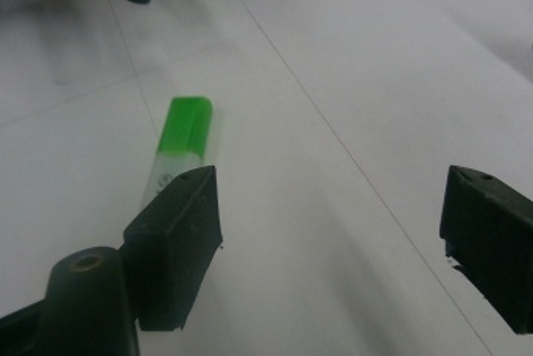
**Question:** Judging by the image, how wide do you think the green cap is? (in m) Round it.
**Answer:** 0.02 m

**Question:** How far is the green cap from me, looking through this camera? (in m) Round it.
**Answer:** 0.18 m

